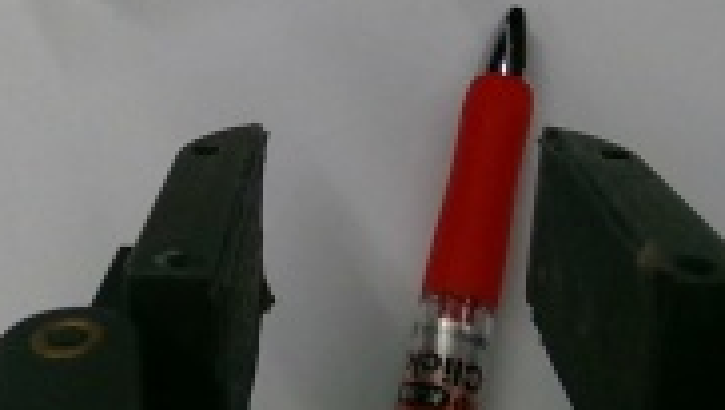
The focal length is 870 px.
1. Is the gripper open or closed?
The gripper is open.
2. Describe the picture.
A red pen with a clear barrel and a dark tip lies on a plain pale surface between two dark gripper jaws.
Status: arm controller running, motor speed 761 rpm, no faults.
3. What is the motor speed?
The motor speed is 761 rpm.
4. Give me the range from the camera to the red pen at pixel 464,296.
129 mm.
